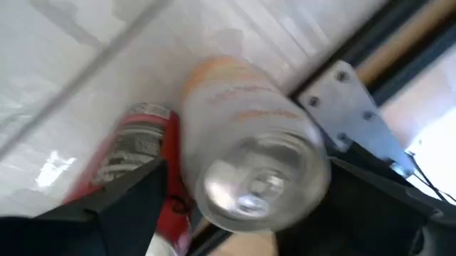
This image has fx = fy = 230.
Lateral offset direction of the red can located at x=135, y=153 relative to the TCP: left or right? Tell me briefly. Horizontally, the red can located at x=135, y=153 is offset from the gripper to the left.
